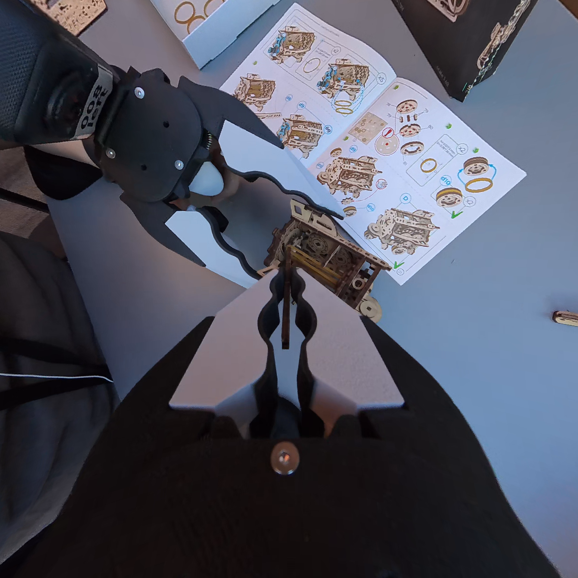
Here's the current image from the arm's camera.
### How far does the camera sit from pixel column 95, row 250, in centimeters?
around 31.4 cm

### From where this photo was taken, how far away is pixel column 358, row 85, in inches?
around 9.6 in

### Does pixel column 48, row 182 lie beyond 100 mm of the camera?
yes

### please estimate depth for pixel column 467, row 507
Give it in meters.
around 0.043 m

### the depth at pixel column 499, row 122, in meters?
around 0.218 m

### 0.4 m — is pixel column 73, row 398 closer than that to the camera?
yes

